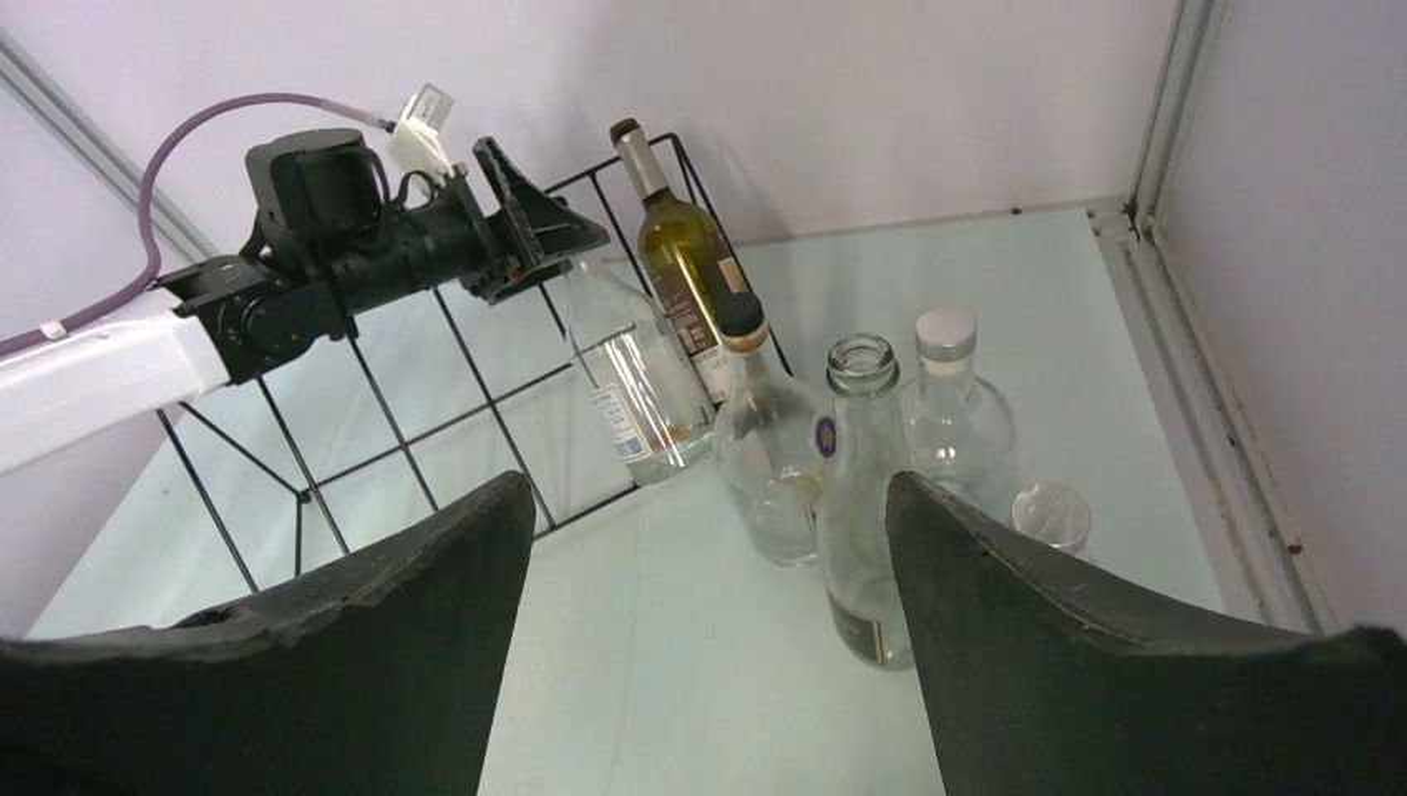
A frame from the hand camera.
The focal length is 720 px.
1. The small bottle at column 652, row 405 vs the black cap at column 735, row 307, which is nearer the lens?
The black cap
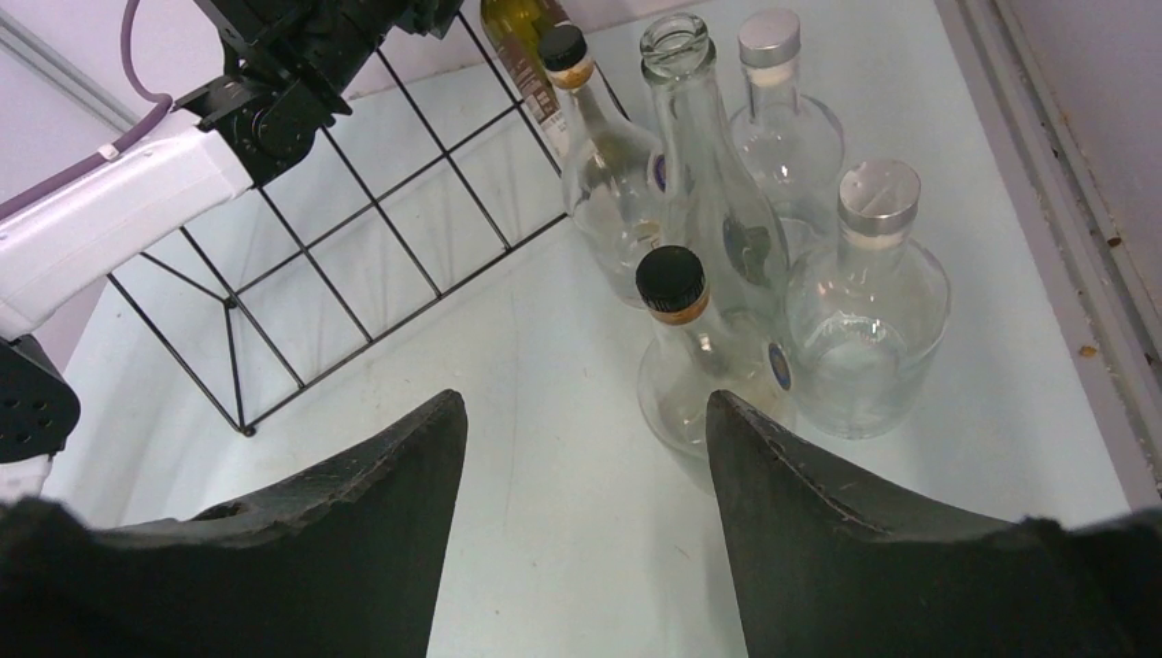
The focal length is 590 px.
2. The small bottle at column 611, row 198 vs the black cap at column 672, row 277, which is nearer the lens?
The black cap
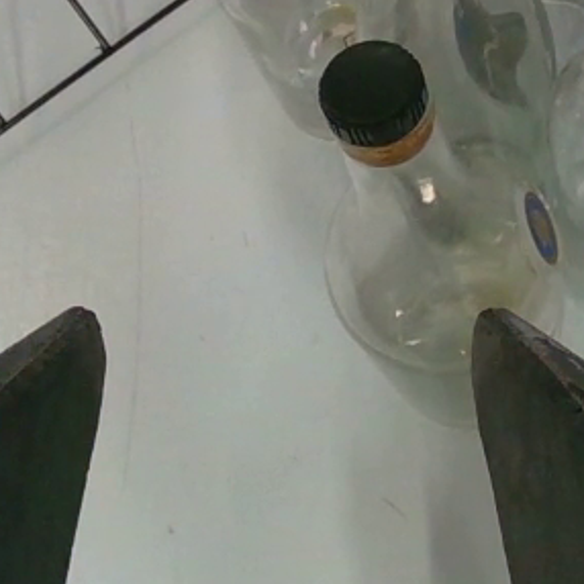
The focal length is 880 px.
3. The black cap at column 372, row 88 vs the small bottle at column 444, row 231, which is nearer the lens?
The black cap
